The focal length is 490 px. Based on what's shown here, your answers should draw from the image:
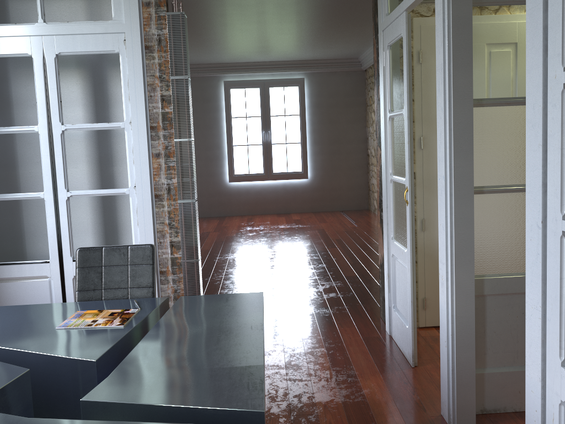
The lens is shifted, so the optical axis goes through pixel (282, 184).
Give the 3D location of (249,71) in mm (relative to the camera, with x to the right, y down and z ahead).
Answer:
(-641, -2207, 9532)

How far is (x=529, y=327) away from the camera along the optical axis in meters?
1.64

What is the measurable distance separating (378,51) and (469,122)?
58.9 inches

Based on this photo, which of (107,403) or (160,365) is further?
(160,365)

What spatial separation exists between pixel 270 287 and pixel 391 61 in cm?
259

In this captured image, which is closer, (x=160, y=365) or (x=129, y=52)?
(x=160, y=365)

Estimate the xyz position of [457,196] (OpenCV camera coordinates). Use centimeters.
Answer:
(83, 6, 232)

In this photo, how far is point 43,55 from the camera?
310 cm

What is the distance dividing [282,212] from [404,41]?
7.13m

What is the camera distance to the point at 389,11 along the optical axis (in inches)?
129

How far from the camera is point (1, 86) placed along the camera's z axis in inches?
136

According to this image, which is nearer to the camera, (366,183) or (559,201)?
(559,201)

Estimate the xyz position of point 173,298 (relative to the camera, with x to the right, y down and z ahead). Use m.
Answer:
(-0.73, 0.76, 3.27)

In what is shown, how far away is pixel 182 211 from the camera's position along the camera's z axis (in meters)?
3.19

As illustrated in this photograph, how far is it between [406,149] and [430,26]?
109cm

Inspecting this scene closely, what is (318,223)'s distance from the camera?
854 centimetres

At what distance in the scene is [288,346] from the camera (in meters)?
3.46

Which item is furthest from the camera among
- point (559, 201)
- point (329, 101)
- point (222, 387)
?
point (329, 101)

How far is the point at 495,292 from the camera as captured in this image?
247 centimetres

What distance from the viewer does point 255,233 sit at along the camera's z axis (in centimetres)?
785

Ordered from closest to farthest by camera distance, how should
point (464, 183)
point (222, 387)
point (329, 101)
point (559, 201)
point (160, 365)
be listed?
point (559, 201), point (222, 387), point (160, 365), point (464, 183), point (329, 101)

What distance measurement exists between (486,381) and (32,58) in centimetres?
352

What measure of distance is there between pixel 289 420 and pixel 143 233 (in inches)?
58.2
